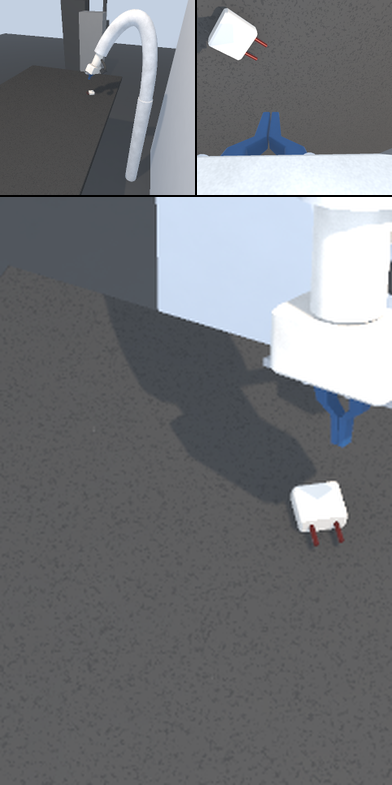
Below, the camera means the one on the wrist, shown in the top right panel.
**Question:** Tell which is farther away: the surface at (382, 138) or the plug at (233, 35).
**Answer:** the surface at (382, 138)

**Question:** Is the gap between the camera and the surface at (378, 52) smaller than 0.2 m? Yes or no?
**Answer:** no

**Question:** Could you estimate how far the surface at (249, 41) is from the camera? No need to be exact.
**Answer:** about 16 cm

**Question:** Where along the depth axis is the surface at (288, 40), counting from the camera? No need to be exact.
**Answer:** about 19 cm

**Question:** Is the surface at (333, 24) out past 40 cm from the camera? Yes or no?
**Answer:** no

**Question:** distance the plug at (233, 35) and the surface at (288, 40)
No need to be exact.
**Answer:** about 7 cm

